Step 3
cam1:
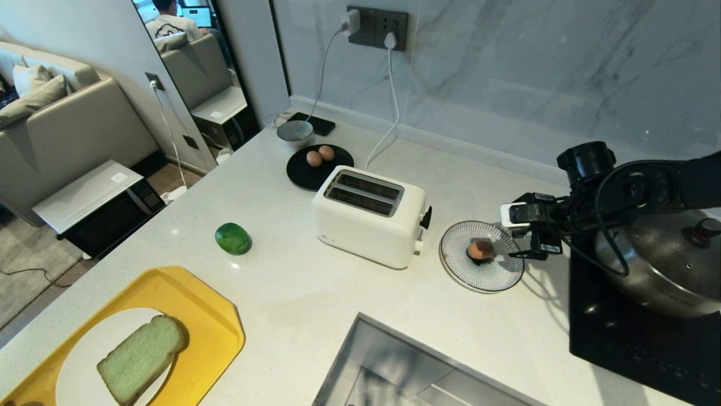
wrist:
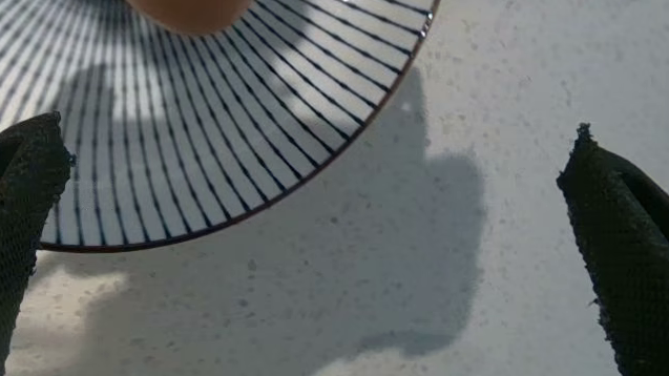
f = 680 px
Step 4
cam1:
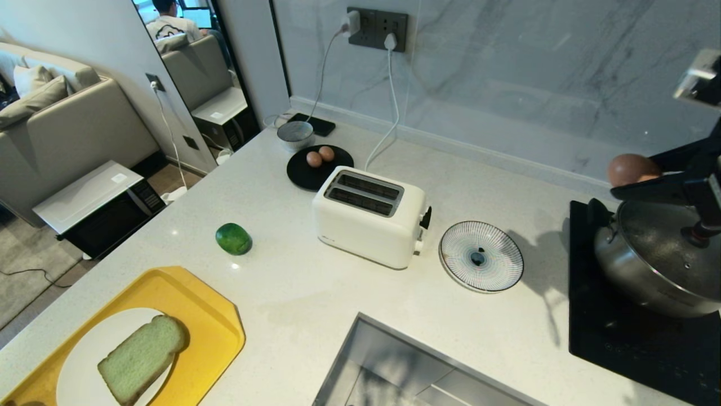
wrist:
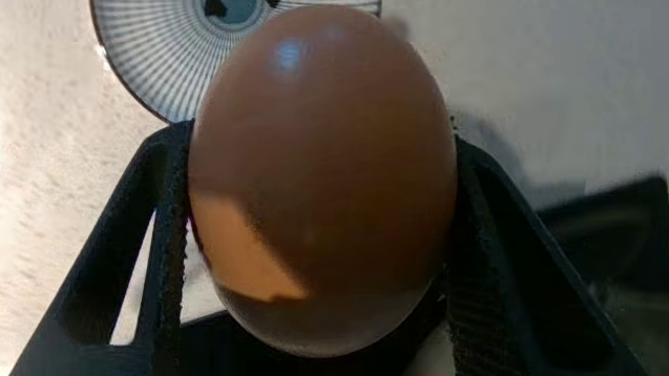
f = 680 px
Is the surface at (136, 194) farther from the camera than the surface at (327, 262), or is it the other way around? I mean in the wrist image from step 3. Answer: the surface at (327, 262)
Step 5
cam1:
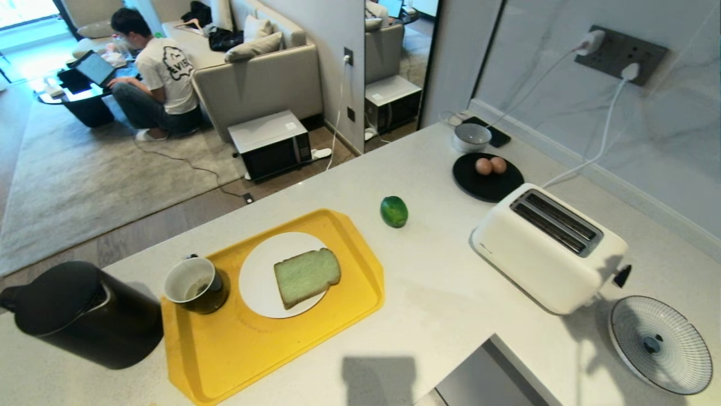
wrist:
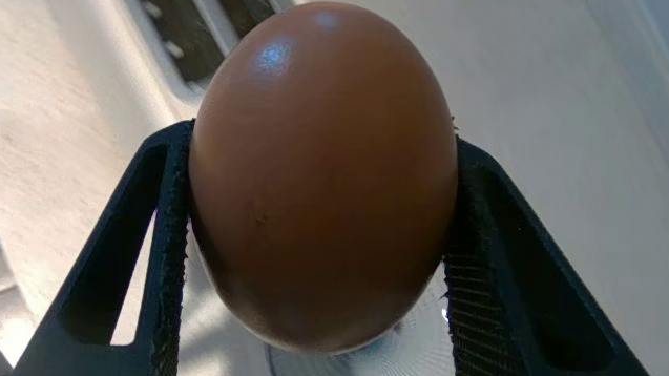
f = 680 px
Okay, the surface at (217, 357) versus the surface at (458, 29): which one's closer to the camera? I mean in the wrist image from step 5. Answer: the surface at (217, 357)
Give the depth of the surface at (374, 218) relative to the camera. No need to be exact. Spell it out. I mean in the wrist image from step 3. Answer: two hundred fifty-seven millimetres
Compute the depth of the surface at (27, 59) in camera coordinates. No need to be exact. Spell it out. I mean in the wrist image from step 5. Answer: four hundred eighty-three millimetres
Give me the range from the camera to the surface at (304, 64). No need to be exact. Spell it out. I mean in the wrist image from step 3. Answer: two hundred twelve millimetres
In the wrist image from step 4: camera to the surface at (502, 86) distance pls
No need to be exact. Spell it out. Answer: five hundred two millimetres
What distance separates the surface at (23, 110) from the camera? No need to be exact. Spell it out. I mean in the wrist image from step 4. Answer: three hundred ninety-four millimetres
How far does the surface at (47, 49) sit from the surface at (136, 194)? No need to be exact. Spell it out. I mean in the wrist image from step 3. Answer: forty-eight millimetres
